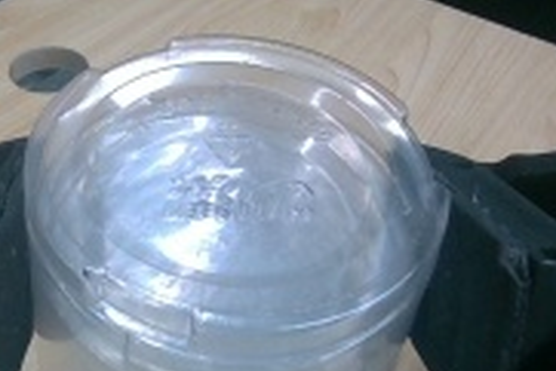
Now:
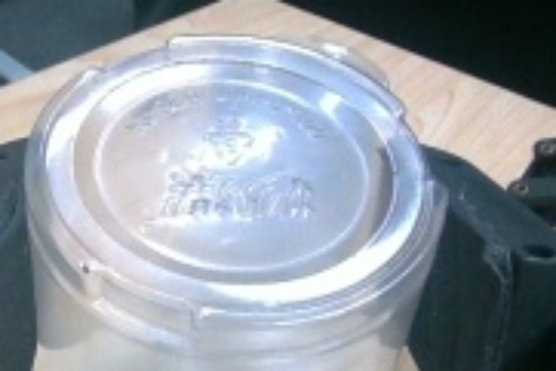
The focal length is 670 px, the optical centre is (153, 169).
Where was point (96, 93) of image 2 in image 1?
moved
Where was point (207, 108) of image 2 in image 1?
moved
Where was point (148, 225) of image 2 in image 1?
moved
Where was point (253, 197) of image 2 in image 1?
moved
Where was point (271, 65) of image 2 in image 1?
moved
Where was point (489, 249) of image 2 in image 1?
on the gripper
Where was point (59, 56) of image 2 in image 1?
out of view
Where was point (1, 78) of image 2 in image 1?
out of view
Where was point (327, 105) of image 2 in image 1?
moved
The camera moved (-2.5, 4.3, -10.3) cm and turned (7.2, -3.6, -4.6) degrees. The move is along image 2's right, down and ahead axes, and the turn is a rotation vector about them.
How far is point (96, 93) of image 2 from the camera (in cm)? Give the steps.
In image 1: it moved, so can't triangulate
Estimated depth ≈ 10.4 cm
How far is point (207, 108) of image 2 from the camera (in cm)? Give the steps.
In image 1: it moved, so can't triangulate
Estimated depth ≈ 10.2 cm
